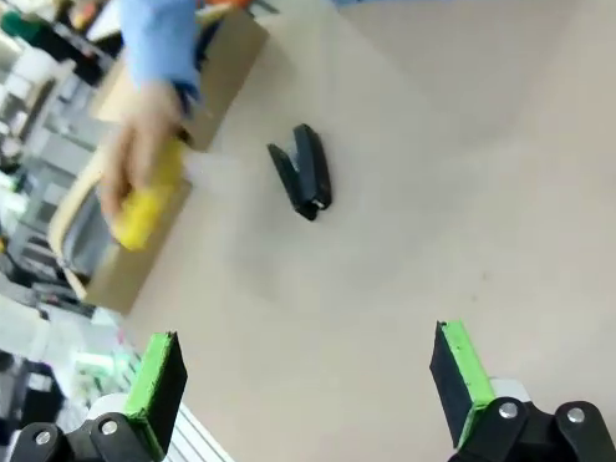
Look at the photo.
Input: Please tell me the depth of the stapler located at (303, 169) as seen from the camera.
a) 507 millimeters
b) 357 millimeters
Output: a) 507 millimeters
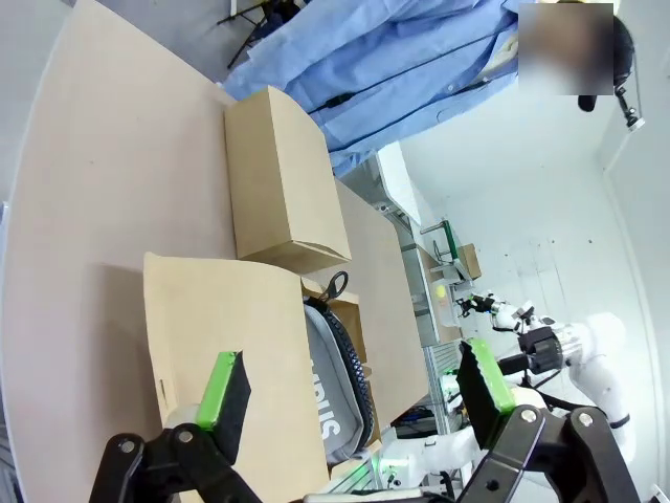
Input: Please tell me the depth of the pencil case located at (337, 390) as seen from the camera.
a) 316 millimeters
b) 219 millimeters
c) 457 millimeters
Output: c) 457 millimeters
